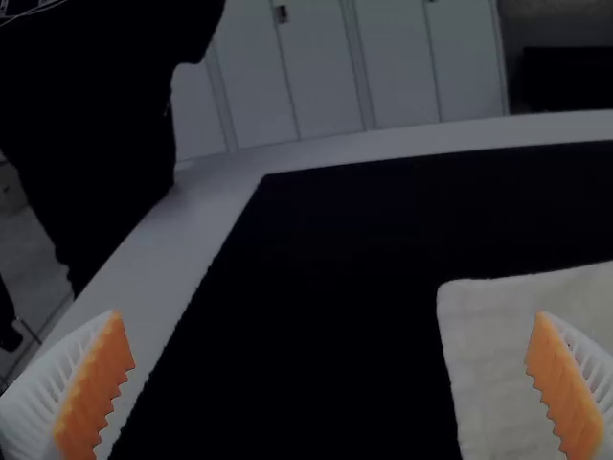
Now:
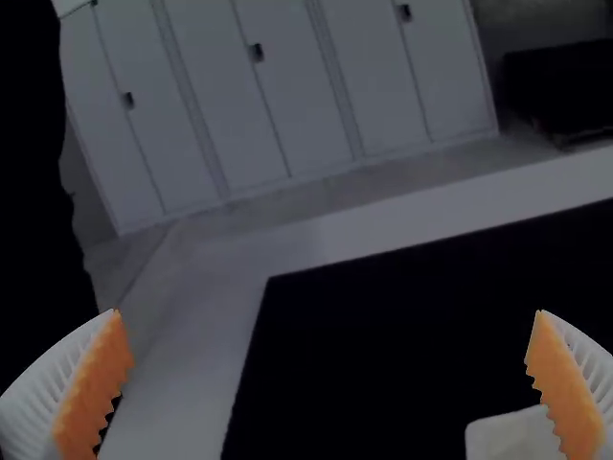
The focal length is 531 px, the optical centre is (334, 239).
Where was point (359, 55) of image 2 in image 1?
[381, 28]
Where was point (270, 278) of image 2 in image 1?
[266, 175]
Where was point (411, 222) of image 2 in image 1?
[409, 144]
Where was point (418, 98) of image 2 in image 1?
[433, 77]
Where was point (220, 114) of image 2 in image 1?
[238, 71]
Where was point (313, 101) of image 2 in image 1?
[331, 68]
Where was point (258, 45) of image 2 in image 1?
[283, 7]
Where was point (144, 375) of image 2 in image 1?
[128, 249]
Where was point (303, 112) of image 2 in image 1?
[319, 78]
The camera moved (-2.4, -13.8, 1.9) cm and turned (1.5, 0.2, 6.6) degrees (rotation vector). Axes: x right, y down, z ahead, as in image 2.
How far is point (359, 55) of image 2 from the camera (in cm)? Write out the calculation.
In image 1: (381, 28)
Lens distortion: too large to triangulate
Depth ≈ 333.1 cm
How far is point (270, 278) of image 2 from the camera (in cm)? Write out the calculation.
In image 1: (266, 175)
Lens distortion: small
Without the rotation = (266, 175) rotated by (-1.5, -0.2, -6.6) degrees = (258, 197)
Parallax in y = 197 - 278 = -81 px
Pixels from centre = 197 - 239 = -42 px
Depth = (focal length · move down - pixels from centre · move ahead) / parallax = (531 · (-13.8) - (-42) · 1.9) / (-81) = (-7327.8 - (-79.8)) / (-81) = -7248 / (-81) = 89.5 cm
